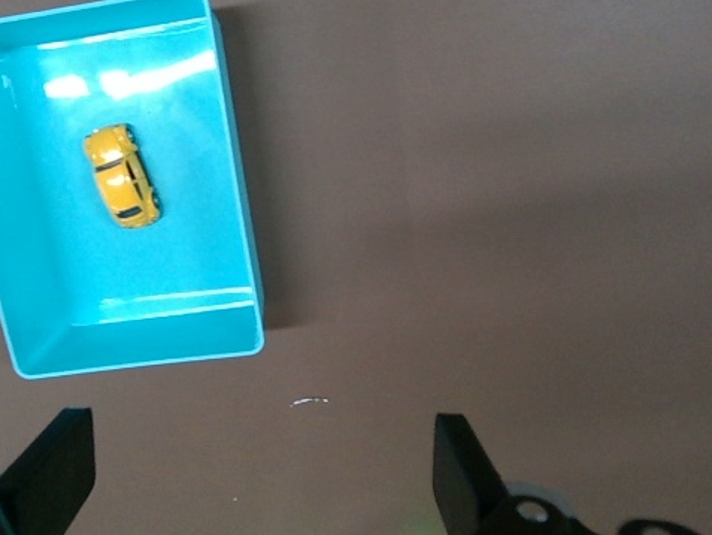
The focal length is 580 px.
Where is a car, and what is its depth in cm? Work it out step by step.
Pixel: (121, 175)
Opposite edges: (103, 129), (139, 226)
Size in the image = sqrt((139 - 103)^2 + (226 - 129)^2) = 103 px
True size ≈ 10.1 cm
Distance from the camera = focal length * true size / size in the image = 580 * 10.1 / 103 = 56.9 cm
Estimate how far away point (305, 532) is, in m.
0.696
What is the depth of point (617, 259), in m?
0.606
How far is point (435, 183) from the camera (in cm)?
59.4
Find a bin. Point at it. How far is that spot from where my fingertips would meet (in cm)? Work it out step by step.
Where the fingertips would meet: pixel (265, 446), depth ≈ 16.4 cm
Bin: pixel (241, 183), depth ≈ 55.5 cm
Forward = object depth - fingertip depth = 55.5 - 16.4 = 39.1 cm
Right of the fingertips ≈ -4.8 cm
Down from the fingertips ≈ -10.5 cm
Distance = sqrt(forward^2 + right^2 + down^2) = sqrt(39.1^2 + (-4.8)^2 + (-10.5)^2) = 40.8 cm
